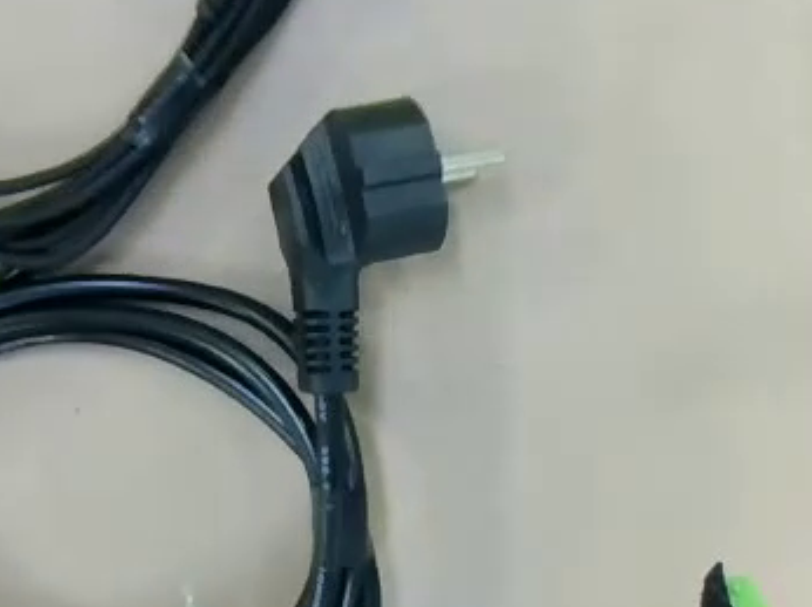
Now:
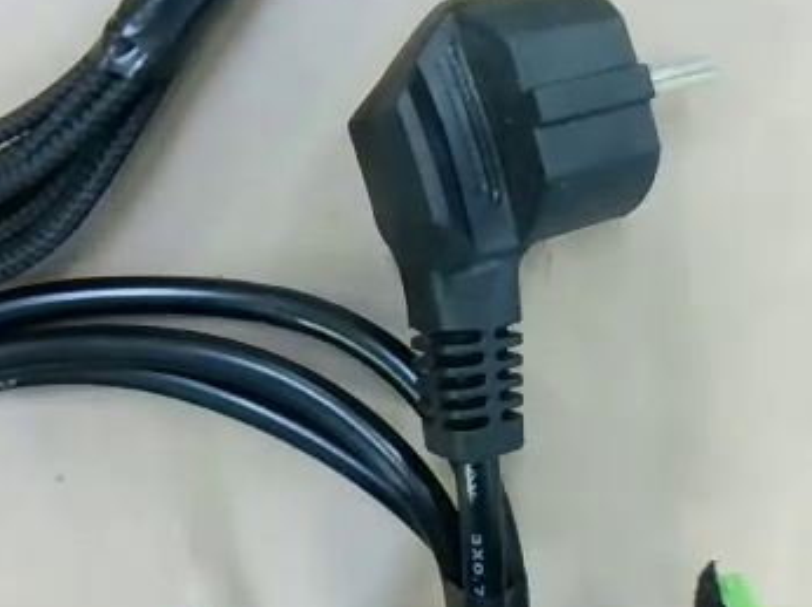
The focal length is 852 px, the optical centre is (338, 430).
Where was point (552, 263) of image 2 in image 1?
[406, 277]
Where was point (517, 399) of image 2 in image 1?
[353, 358]
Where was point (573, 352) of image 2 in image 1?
[422, 347]
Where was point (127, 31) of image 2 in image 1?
[141, 119]
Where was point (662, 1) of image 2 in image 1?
[495, 108]
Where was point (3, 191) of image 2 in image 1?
[56, 209]
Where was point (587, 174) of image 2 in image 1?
[396, 218]
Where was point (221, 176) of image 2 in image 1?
[196, 214]
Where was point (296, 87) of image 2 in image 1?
[247, 160]
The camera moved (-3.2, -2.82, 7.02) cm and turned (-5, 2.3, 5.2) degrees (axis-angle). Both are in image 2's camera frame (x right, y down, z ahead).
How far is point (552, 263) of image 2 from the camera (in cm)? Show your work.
In image 1: (406, 277)
Lens distortion: small
With the camera's turn undone = (406, 277) rotated by (5, -2.3, -5.2) degrees = (355, 195)
Disparity in x = 355 - 552 = -197 px
Pixels from centre = 355 - 338 = 17 px
Depth = (focal length * move right - pixels from centre * move ahead) / disparity = (852 * (-3.2) - 17 * 7.02) / (-197) = (-2726.4 - 119.34) / (-197) = -2845.74 / (-197) = 14.4 cm
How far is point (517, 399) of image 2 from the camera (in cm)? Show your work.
In image 1: (353, 358)
Lens distortion: small
With the camera's turn undone = (353, 358) rotated by (5, -2.3, -5.2) degrees = (309, 283)
Disparity in x = 309 - 517 = -208 px
Pixels from centre = 309 - 338 = -29 px
Depth = (focal length * move right - pixels from centre * move ahead) / disparity = (852 * (-3.2) - (-29) * 7.02) / (-208) = (-2726.4 - (-203.58)) / (-208) = -2522.82 / (-208) = 12.1 cm
